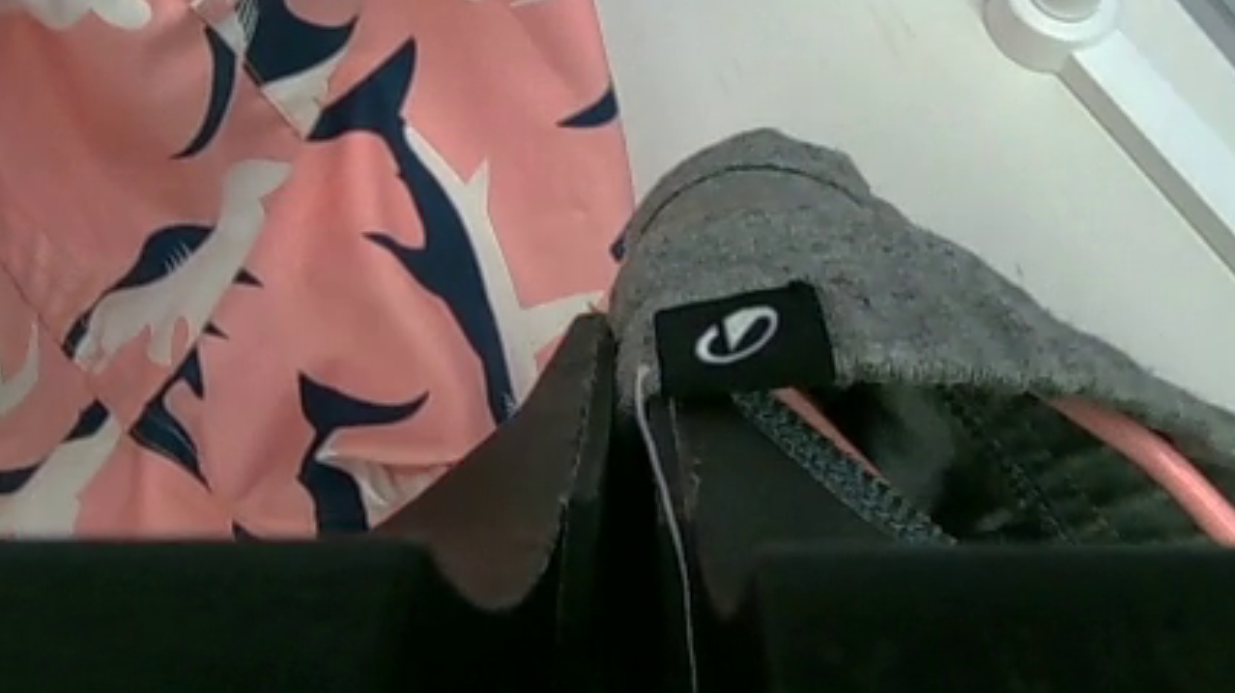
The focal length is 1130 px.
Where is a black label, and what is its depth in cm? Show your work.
Position in the image: (761, 340)
Edge pixels: (660, 355), (827, 332)
Size in pixels = sqrt((827 - 660)^2 + (355 - 332)^2) = 169 px
Physical size: about 1.7 cm
Distance from the camera = focal length * physical size / size in pixels = 1130 * 1.7 / 169 = 11.4 cm
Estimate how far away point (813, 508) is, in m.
0.085
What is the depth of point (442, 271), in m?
0.374
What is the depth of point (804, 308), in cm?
11.7
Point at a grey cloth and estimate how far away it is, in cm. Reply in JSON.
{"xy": [769, 210], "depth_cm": 14.1}
